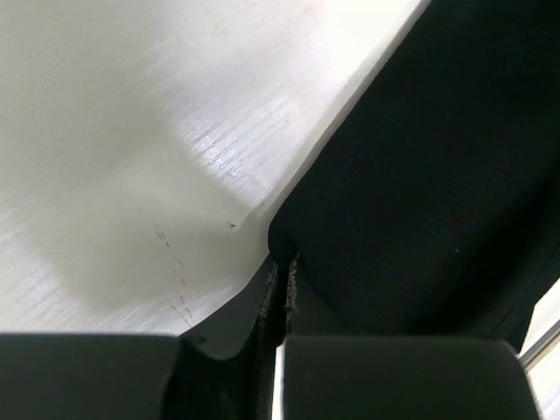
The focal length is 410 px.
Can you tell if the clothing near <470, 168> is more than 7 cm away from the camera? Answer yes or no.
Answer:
Yes
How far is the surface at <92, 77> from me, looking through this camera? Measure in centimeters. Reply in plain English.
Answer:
Around 10 cm.
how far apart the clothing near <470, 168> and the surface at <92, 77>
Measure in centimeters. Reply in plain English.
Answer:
I'd say 14 cm.
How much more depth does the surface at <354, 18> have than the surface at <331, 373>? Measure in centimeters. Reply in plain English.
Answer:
Approximately 9 cm.
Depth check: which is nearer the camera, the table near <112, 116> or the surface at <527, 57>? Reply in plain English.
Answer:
The table near <112, 116>, it seems.
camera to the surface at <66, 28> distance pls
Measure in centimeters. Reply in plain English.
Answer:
9 cm, roughly.
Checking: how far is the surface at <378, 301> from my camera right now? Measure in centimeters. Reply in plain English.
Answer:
Estimated at 18 cm.
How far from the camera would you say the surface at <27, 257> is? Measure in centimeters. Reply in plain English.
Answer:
11 cm, roughly.
